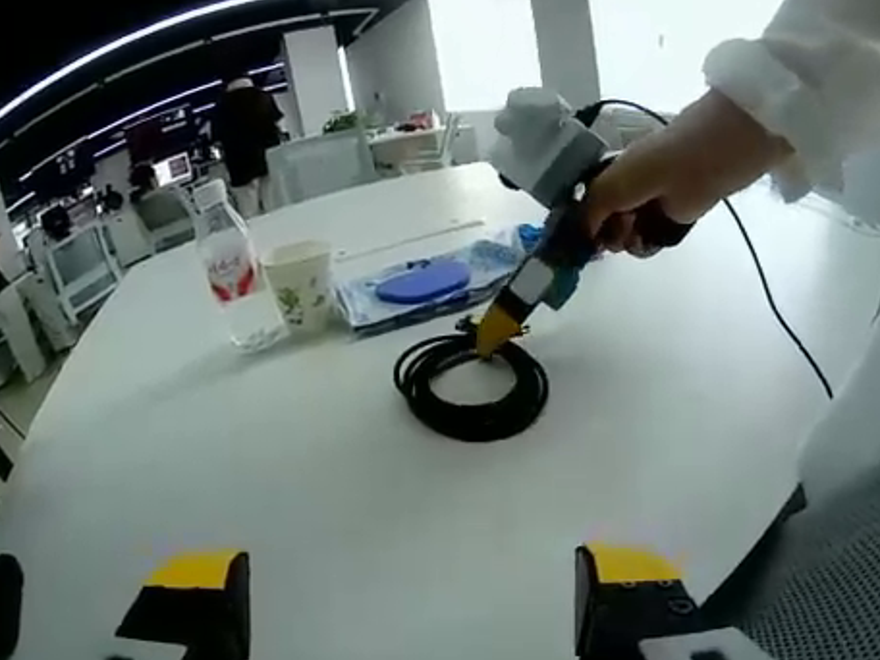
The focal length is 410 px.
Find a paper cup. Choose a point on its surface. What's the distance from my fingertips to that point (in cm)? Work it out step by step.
Where the fingertips would meet: at (403, 531), depth ≈ 12.4 cm
Paper cup: at (298, 267), depth ≈ 36.0 cm
Ahead = object depth - fingertip depth = 36.0 - 12.4 = 23.6 cm
Right of the fingertips ≈ -10.3 cm
Down from the fingertips ≈ -15.0 cm
Total distance = √(ahead² + right² + down²) = √(23.6² + (-10.3)² + (-15.0)²) = 29.8 cm
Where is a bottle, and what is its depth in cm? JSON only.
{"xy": [226, 251], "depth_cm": 33.6}
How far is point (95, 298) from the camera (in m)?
2.192
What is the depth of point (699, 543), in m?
0.167
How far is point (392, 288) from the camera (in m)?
0.438
